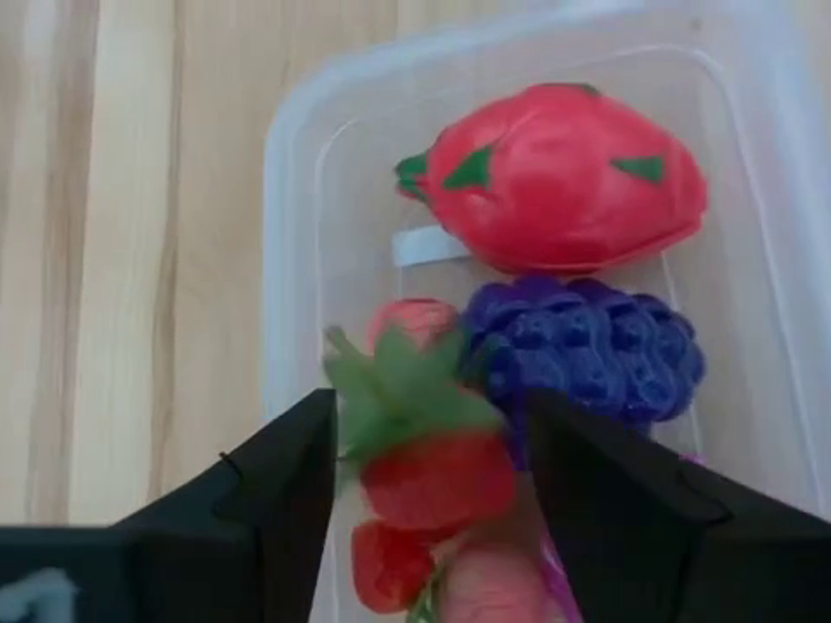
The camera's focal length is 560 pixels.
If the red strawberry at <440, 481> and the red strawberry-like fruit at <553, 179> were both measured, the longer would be the red strawberry-like fruit.
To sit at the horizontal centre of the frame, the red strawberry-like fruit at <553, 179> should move left.
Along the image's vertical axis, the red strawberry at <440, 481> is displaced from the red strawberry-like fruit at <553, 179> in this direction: down.
